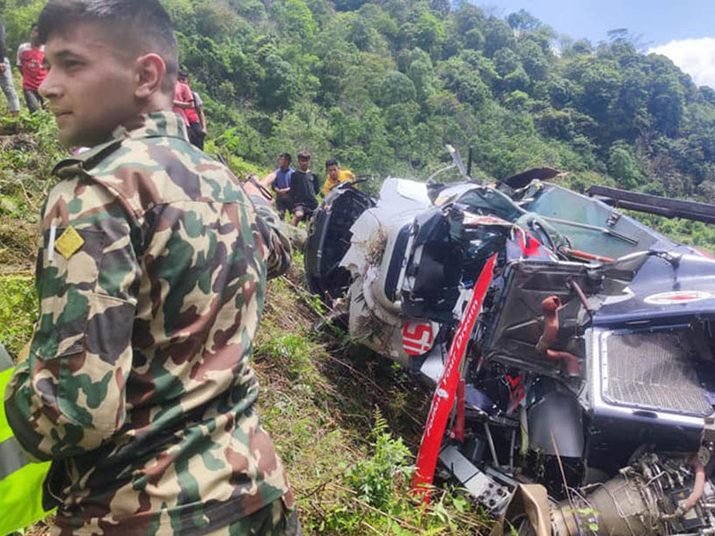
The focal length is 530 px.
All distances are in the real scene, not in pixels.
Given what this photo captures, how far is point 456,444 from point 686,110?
64602 millimetres

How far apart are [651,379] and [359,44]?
57.6 m

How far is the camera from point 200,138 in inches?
253

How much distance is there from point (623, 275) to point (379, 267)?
5.59 feet

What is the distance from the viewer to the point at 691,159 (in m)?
48.6

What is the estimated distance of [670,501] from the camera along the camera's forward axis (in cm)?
273

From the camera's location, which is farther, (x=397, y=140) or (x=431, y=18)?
(x=431, y=18)

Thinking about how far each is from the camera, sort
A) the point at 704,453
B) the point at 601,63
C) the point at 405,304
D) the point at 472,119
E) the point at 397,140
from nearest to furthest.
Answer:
the point at 704,453 → the point at 405,304 → the point at 397,140 → the point at 472,119 → the point at 601,63

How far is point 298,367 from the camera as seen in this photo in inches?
163

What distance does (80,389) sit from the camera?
0.83 m

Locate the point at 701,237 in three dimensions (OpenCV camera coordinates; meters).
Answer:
(21.50, -1.90, 33.69)

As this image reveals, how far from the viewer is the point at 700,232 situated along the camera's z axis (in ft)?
116

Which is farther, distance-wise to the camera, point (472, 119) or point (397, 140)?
point (472, 119)

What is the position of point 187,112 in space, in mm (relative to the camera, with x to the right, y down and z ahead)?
(-1967, -1797, 6141)

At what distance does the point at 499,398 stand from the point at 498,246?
45.0 inches

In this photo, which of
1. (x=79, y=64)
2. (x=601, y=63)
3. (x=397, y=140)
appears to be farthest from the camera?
(x=601, y=63)

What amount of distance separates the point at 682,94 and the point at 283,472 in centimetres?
6815

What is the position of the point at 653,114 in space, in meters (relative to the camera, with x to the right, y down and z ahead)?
(30.01, -15.55, 54.49)

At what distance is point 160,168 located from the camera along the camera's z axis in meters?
0.96

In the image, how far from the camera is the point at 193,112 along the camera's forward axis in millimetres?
6251

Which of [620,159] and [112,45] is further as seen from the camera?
[620,159]

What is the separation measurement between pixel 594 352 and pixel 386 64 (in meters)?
51.6

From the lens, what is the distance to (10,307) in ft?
9.44
